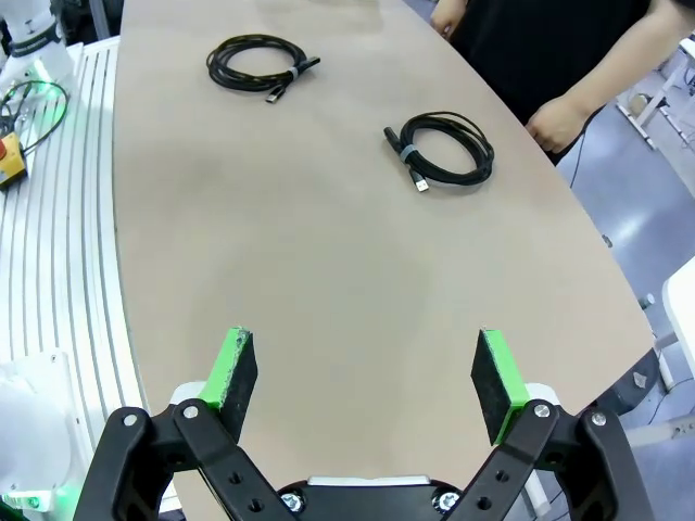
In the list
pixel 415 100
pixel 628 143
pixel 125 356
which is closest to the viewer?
pixel 125 356

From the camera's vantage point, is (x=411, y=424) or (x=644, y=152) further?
(x=644, y=152)

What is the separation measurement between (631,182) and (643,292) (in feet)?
2.828

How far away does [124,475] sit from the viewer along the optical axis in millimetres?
70

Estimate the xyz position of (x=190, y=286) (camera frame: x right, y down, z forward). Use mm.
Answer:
(-156, 17, 364)

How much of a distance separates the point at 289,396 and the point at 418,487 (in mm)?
278

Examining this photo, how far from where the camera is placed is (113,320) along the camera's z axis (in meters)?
0.467

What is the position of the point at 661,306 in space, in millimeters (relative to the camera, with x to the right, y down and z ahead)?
(1653, 198, 1600)

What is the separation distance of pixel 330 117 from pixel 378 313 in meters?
0.278

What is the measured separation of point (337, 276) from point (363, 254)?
3.9 centimetres

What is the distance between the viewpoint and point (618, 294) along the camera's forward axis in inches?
17.66

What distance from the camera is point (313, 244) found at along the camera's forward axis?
1.334 ft

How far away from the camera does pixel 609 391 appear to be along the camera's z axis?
0.917 metres

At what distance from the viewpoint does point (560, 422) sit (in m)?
0.091

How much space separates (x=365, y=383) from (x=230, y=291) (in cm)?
15.5

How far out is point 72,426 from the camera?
38.9 cm

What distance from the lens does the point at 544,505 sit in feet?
3.482

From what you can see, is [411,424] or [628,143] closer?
[411,424]

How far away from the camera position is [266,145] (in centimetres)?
46.0

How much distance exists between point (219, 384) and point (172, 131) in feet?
1.466

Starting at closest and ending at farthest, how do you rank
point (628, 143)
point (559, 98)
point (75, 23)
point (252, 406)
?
point (252, 406)
point (559, 98)
point (75, 23)
point (628, 143)

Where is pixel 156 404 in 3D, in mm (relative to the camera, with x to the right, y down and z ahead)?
(-172, 121, 307)

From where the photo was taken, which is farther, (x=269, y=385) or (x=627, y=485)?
(x=269, y=385)
